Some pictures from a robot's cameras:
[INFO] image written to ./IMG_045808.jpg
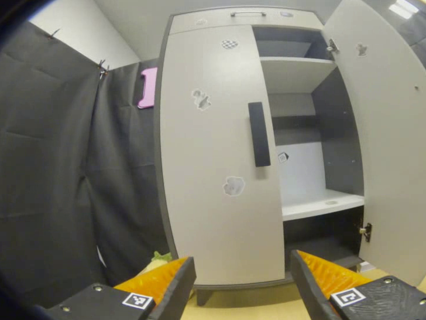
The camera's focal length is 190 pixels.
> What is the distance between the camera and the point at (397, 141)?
24.3 centimeters
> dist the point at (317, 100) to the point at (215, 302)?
94.6 centimeters
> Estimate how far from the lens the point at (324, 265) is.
9.5 centimeters
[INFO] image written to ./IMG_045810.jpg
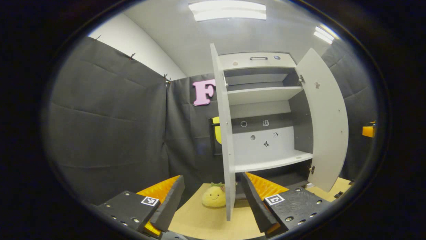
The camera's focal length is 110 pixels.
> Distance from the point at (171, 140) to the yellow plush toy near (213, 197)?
77.2 centimeters
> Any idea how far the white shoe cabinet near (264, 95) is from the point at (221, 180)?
100.9 centimeters
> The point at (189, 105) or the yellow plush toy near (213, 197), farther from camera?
The point at (189, 105)
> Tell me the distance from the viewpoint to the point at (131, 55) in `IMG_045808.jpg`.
197.6 centimeters
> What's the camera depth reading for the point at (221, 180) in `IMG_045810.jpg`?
100.4 centimeters
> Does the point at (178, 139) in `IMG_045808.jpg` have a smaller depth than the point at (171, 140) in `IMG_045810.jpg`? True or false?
True
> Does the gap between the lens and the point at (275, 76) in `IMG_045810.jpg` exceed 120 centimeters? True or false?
False
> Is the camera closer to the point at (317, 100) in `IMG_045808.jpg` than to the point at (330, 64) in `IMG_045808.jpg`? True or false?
False
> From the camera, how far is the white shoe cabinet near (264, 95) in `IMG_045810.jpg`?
60.2 centimeters
